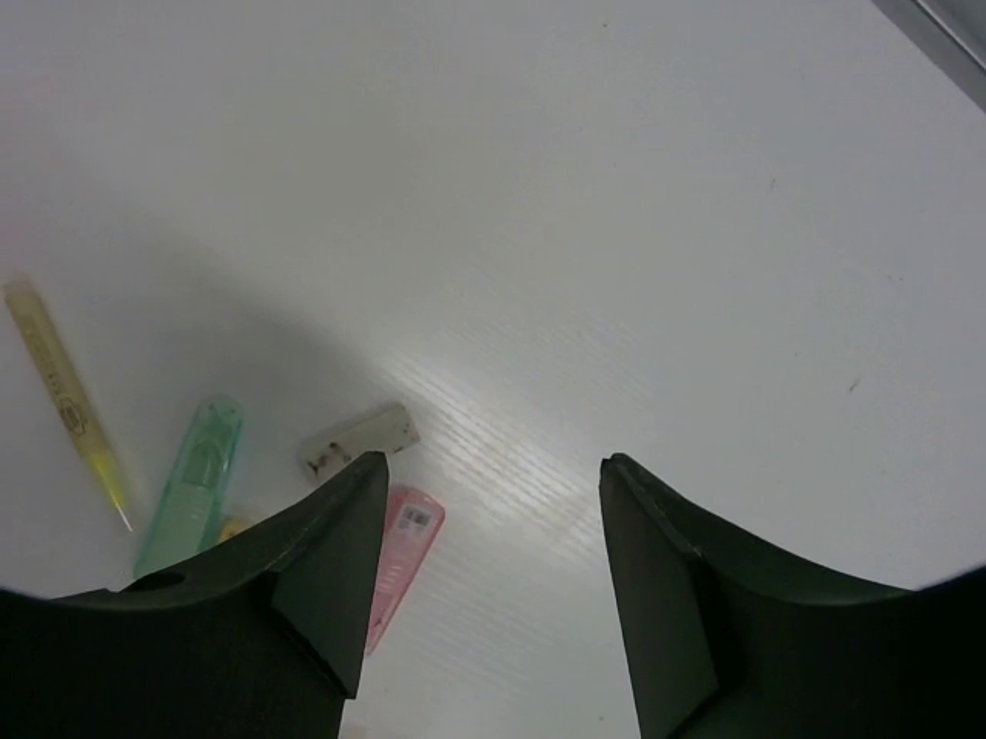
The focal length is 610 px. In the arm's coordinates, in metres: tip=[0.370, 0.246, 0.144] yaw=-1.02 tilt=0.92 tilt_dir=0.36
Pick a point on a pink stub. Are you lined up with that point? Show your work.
Pink stub: pixel (412, 524)
Going straight down, the gripper lands at: (422, 434)
Gap right in the picture ~ -0.005 m
Gap up in the picture ~ -0.043 m
Picture right, in the arm's axes = (cos(yaw), sin(yaw)) = (cos(-1.02), sin(-1.02)) = (0.523, -0.852)
Picture up, in the arm's axes = (-sin(yaw), cos(yaw)) = (0.852, 0.523)
Move = gap right * picture right + gap up * picture up = -0.005 * (0.523, -0.852) + (-0.043) * (0.852, 0.523) = (-0.039, -0.018) m
Goal = tip + move = (0.370, 0.246) + (-0.039, -0.018) = (0.331, 0.228) m
Distance to move = sqrt((-0.039)**2 + (-0.018)**2) = 0.043 m
Lined up (within 0.02 m)? 0.043 >= 0.02, so no
